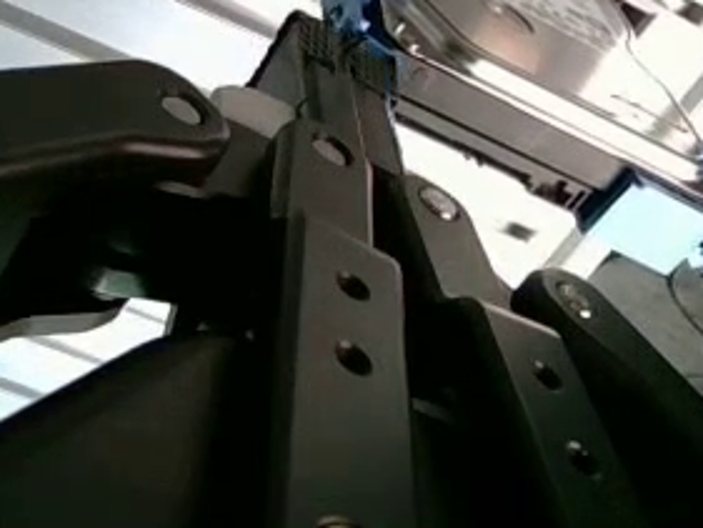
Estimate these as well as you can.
Tell me the distance from the viewpoint to the spot at pixel (x=48, y=1). A rough figure will do.
Answer:
around 36 cm
Can you tell how much farther the camera is from the spot at pixel (x=536, y=238) than from the spot at pixel (x=594, y=439)? A rough figure will do.
Answer:
around 36 cm
What's the distance to the spot at pixel (x=146, y=451) from the camera position? A rough figure will do.
Answer:
around 8 cm
Depth reading at the spot at pixel (x=43, y=471)? A rough figure will do.
Answer:
around 7 cm
